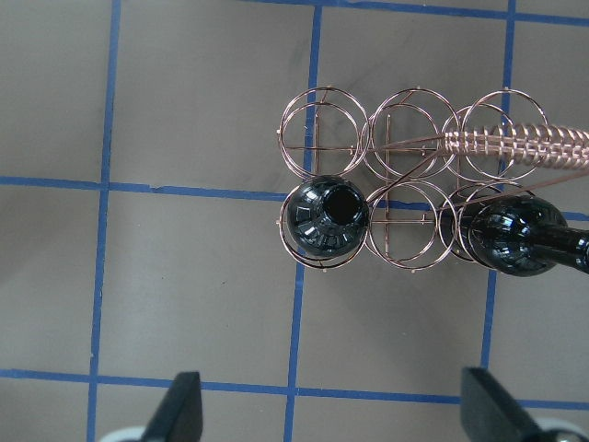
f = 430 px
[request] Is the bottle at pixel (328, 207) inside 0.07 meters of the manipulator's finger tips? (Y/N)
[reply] N
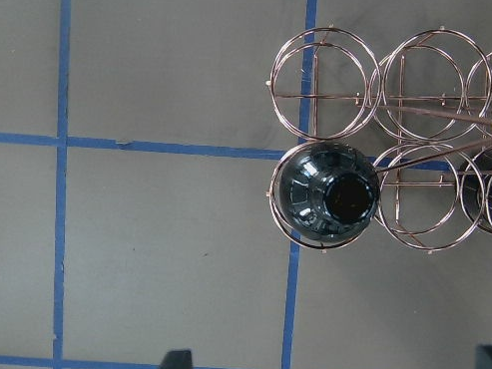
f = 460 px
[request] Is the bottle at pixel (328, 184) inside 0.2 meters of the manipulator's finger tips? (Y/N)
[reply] Y
